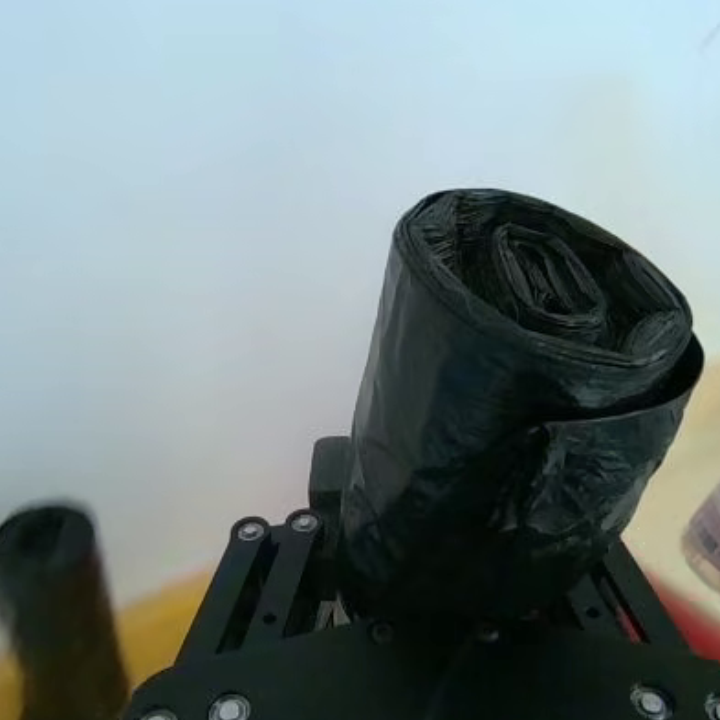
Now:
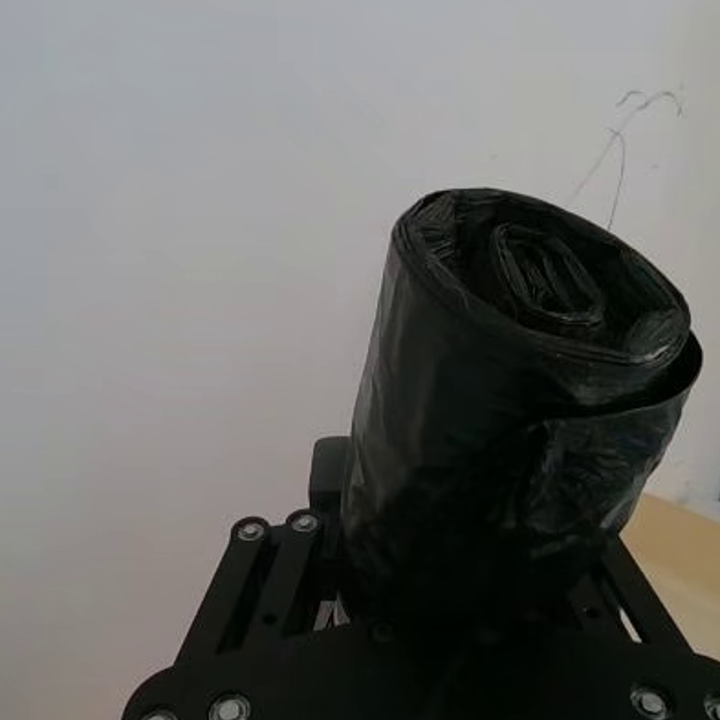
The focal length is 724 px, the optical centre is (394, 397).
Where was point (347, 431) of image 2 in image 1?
hidden
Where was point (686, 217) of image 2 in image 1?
out of view
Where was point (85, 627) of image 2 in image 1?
[215, 450]
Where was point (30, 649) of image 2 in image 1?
[167, 466]
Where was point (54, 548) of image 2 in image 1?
[183, 372]
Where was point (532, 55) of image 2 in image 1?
out of view
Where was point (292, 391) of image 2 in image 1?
hidden
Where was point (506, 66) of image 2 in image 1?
out of view
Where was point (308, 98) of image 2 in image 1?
out of view
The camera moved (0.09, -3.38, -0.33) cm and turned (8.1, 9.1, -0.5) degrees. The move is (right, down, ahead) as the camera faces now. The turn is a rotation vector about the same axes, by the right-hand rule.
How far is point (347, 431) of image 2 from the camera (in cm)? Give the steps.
Same point in image 1: hidden, so can't triangulate
Depth by eye ≈ 45.2 cm
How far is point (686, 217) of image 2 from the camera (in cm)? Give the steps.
Same point in image 1: out of view, so can't triangulate
Depth by eye ≈ 73.3 cm
